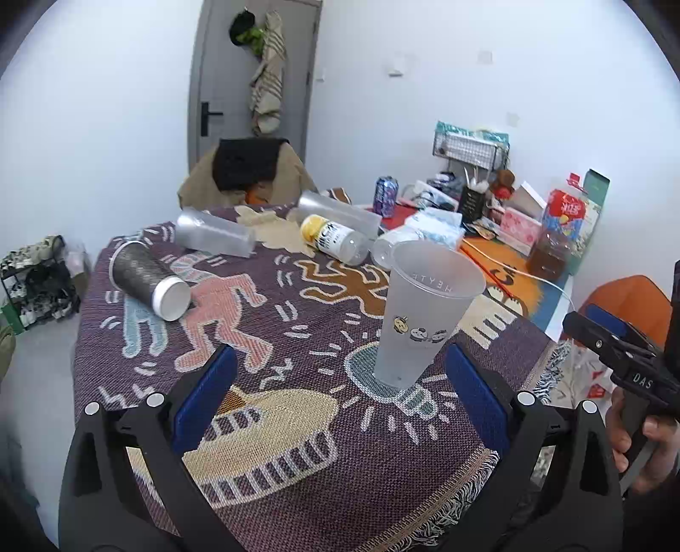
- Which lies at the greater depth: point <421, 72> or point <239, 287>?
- point <421, 72>
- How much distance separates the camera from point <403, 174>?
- 122.6 cm
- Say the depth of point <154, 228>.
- 46.5 cm
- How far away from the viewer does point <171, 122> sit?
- 117.9 cm
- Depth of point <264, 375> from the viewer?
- 26.8 cm
